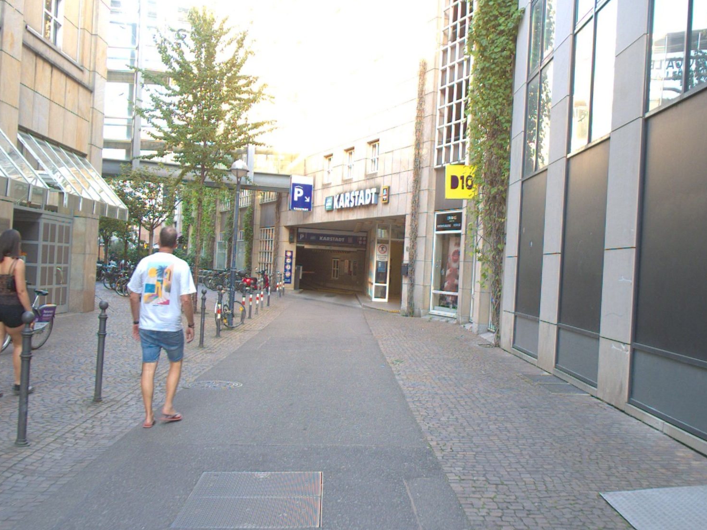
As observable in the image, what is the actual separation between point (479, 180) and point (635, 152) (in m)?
7.20

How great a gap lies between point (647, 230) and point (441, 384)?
3.36m

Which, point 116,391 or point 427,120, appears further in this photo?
point 427,120

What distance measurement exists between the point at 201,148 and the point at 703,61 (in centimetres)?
1772

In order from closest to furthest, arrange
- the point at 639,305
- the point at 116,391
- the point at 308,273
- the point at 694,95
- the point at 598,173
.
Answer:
the point at 694,95 < the point at 639,305 < the point at 116,391 < the point at 598,173 < the point at 308,273

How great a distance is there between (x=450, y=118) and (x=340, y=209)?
6545mm

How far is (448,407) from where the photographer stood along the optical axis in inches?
340

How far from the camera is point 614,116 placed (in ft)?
31.1

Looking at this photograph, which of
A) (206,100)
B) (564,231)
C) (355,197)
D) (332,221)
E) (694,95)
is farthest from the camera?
(332,221)

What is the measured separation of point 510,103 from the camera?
1600cm

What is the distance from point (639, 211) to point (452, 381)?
3.41 m

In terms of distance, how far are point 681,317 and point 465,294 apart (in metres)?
14.7

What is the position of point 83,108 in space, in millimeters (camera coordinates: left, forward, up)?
(6720, 19130, 3724)

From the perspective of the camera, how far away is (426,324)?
21.4 m

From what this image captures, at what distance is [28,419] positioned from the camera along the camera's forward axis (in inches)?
250

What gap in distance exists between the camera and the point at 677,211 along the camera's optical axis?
7625mm

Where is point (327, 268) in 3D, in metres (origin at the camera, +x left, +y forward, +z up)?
(1.61, 47.30, -0.20)

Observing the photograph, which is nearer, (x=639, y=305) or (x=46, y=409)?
(x=46, y=409)

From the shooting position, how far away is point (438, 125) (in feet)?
81.3

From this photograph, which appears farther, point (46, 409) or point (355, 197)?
point (355, 197)

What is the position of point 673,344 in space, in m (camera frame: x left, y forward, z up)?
(-3.10, 7.48, -0.73)

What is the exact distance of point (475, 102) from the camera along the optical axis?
16.2m

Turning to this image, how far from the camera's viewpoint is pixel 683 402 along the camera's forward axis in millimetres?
7190
